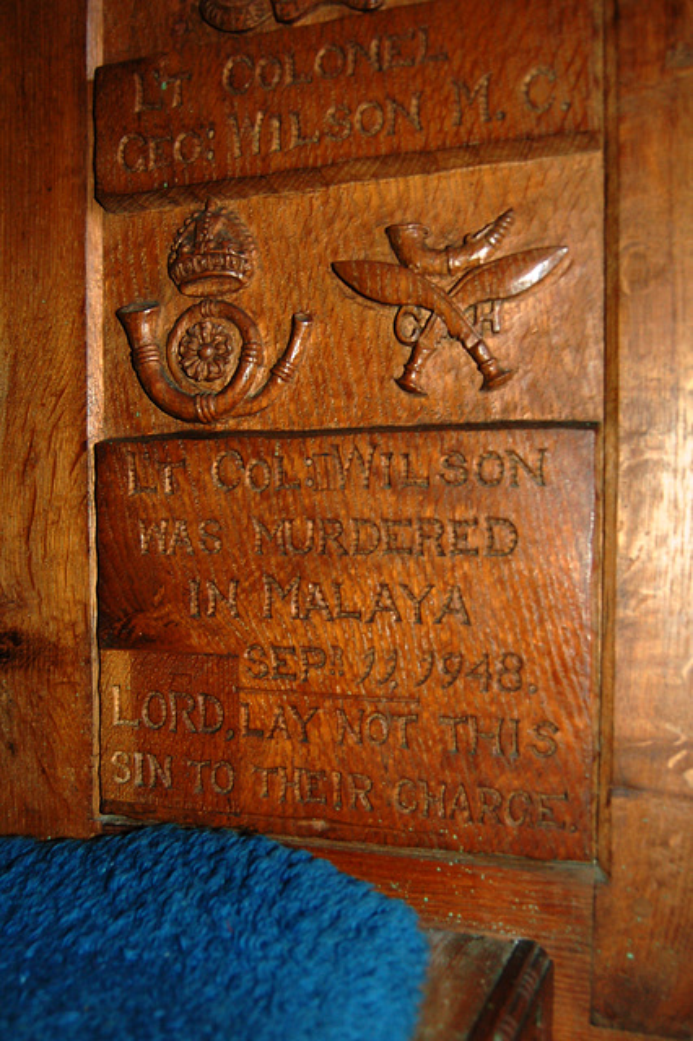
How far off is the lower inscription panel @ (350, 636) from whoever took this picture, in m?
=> Approximately 0.566 meters.
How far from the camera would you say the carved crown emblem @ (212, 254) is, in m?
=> Approximately 0.579 meters.
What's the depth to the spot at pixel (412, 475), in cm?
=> Approximately 55.4 centimeters.
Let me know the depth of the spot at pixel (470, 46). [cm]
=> Approximately 54.8 centimeters.
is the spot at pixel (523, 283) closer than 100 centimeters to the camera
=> Yes.
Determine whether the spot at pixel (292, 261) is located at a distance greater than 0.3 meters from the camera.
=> Yes.
